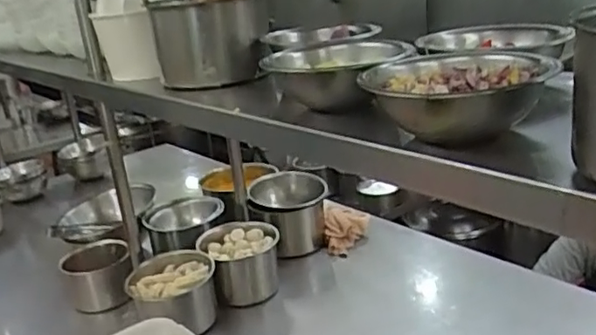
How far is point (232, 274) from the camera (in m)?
1.113
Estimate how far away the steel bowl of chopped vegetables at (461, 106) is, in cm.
50.0
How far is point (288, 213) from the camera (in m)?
1.268
